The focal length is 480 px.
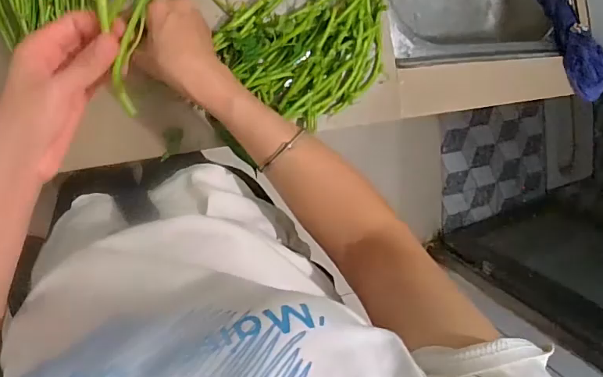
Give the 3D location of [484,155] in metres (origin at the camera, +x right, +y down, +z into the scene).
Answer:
(0.719, -0.114, 1.765)

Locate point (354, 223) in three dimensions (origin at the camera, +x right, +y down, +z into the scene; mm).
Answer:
(46, 30, 408)

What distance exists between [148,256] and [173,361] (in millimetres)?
123

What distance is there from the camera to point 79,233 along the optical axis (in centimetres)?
39.1

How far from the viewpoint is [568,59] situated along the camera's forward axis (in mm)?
712

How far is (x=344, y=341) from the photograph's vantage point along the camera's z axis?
0.233 metres

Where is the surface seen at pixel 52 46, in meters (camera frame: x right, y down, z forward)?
(-0.159, -0.094, 0.272)

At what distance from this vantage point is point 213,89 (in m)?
0.412

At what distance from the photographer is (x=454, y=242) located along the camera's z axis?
1.606 m

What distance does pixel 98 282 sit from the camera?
0.304m

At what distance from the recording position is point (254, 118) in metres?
0.422

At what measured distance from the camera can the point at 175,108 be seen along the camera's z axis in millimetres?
517

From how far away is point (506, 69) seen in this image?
95.7cm
